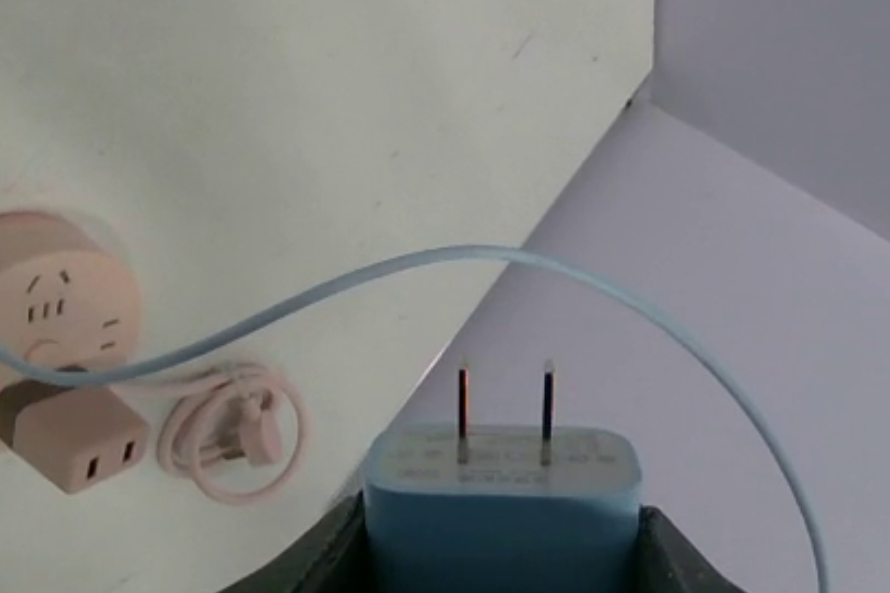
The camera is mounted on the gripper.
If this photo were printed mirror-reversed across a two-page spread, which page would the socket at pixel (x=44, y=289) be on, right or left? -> right
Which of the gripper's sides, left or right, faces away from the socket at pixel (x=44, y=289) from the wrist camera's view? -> right
